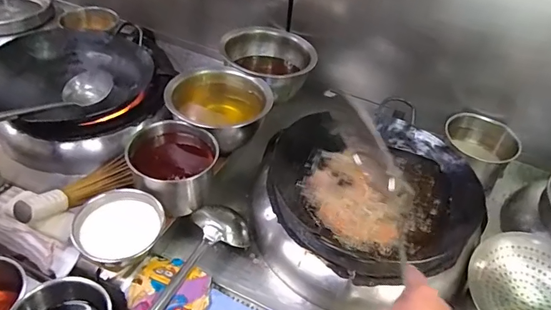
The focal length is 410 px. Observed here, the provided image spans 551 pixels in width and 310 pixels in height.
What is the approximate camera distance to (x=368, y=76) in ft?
4.901

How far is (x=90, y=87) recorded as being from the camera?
1.179 m

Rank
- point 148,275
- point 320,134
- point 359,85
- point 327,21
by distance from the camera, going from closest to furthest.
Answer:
point 148,275, point 320,134, point 327,21, point 359,85

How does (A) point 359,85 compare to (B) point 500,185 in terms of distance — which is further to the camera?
(A) point 359,85

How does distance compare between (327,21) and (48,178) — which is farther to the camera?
(327,21)

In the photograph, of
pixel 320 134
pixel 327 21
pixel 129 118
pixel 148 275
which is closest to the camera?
pixel 148 275

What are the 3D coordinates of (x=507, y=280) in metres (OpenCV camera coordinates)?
(0.507, 0.275, 0.907)

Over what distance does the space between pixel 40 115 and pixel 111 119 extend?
164 millimetres

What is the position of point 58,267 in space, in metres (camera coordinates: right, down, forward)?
(-0.440, 0.227, 0.841)

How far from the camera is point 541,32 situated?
52.24 inches

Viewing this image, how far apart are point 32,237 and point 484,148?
1181 mm

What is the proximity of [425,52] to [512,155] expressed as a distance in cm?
49.2

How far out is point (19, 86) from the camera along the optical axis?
109.1cm

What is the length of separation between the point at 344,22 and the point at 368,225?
2.572 ft

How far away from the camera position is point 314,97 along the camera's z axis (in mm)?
1471

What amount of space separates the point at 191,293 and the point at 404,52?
1.102m

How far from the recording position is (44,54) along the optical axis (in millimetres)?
1224

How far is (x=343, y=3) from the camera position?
4.379ft

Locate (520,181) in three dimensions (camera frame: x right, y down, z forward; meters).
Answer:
(0.715, 0.077, 1.209)

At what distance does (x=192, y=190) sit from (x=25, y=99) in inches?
22.61

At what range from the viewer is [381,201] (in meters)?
0.900

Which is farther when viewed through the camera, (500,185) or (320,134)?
(500,185)

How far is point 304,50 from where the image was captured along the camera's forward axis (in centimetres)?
123.0
